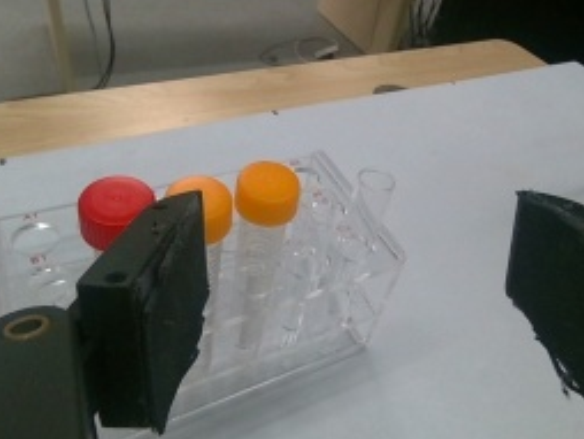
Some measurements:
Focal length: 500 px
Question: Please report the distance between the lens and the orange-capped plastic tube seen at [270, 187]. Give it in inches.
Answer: 6.3 inches.

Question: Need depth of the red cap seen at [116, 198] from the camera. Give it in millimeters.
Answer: 136 millimeters.

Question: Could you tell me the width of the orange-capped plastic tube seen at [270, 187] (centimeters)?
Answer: 1.9 centimeters.

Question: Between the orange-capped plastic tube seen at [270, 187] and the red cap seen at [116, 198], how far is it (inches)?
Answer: 1.8 inches.

